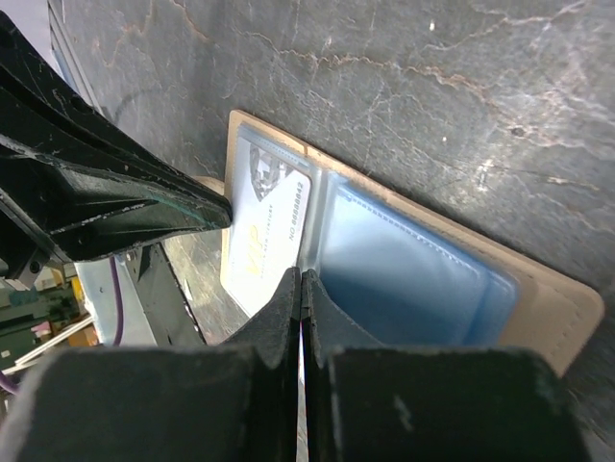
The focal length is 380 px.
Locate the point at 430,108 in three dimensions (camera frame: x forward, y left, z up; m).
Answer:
(0.103, -0.034, 0.034)

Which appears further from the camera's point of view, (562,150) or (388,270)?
(388,270)

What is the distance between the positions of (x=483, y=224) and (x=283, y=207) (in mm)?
81

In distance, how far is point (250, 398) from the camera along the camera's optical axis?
0.04 meters

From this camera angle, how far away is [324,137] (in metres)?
0.14

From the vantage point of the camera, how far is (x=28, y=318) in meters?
4.86

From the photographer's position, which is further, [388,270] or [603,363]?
[388,270]

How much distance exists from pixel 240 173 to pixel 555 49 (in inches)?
5.21

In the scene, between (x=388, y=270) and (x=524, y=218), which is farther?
(x=388, y=270)

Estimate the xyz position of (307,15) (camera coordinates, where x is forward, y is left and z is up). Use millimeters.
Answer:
(132, 0, 77)

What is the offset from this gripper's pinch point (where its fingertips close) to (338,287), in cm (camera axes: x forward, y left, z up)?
(-0.8, -1.4, -0.3)

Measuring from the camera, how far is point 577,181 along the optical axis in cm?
8.0

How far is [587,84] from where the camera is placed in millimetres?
75

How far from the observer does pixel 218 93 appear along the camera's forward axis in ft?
0.63

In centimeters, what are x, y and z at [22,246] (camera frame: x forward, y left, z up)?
(17.4, 13.3, -0.7)

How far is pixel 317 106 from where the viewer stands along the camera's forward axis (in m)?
0.14

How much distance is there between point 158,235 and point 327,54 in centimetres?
12.0

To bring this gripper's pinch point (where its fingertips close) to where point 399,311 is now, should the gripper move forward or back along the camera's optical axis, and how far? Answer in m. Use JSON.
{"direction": "back", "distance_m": 0.030}

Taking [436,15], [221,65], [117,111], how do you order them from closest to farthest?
1. [436,15]
2. [221,65]
3. [117,111]

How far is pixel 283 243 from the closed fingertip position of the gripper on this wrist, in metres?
0.02

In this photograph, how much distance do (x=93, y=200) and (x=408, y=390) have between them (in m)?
0.18

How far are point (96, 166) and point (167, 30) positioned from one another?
0.12m

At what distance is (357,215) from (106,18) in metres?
0.32

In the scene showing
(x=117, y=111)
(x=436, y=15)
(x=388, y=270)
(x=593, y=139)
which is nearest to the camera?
(x=593, y=139)

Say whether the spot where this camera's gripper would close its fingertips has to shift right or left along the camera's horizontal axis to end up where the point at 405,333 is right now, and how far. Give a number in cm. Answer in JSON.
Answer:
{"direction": "right", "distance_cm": 3.3}

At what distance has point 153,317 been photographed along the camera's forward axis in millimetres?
369

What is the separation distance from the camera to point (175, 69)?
0.23m
